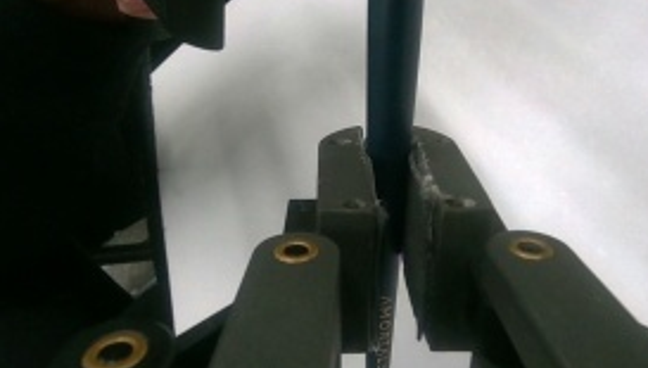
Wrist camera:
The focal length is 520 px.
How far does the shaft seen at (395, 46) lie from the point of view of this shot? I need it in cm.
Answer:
Maybe 8.9 centimeters.
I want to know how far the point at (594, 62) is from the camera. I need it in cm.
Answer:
Estimated at 19.8 centimeters.
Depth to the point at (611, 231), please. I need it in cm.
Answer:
The camera is 15.9 centimeters from the point at (611, 231).
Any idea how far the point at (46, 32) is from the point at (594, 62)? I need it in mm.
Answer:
The distance is about 247 millimeters.
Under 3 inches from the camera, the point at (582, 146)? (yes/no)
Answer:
No
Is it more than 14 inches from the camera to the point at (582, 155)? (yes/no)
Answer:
No
